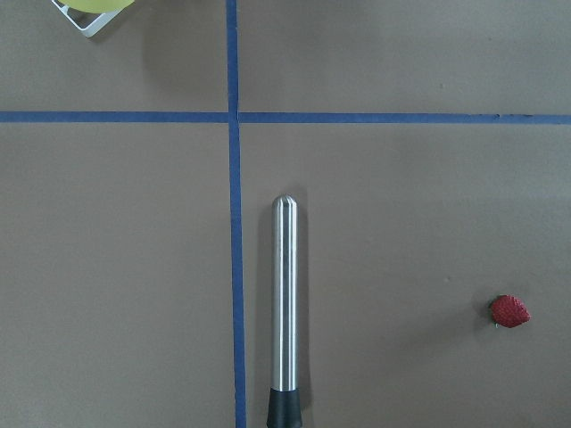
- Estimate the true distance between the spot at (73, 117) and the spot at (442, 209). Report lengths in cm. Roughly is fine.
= 35
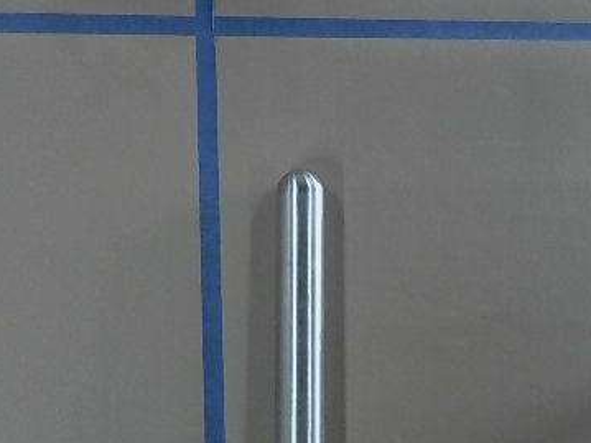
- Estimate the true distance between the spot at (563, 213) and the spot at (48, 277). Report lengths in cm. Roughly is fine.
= 26
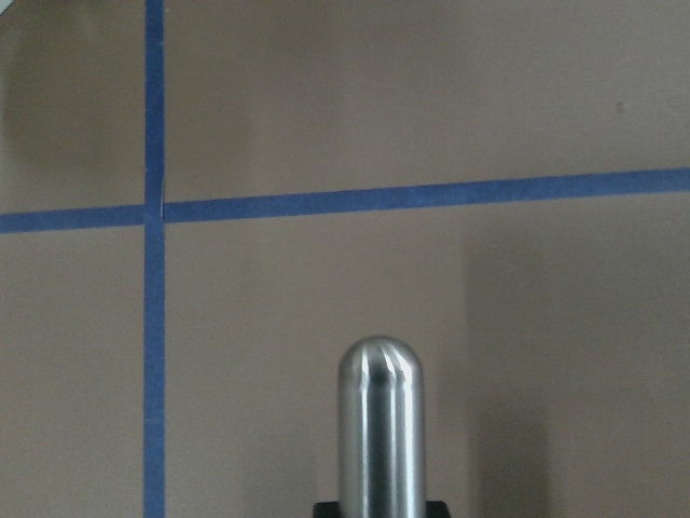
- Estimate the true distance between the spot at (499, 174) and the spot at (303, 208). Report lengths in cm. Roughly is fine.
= 8
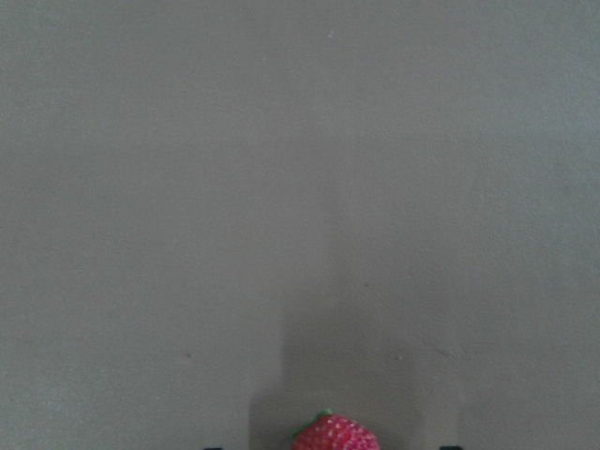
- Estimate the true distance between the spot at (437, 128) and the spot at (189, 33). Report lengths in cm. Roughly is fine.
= 10
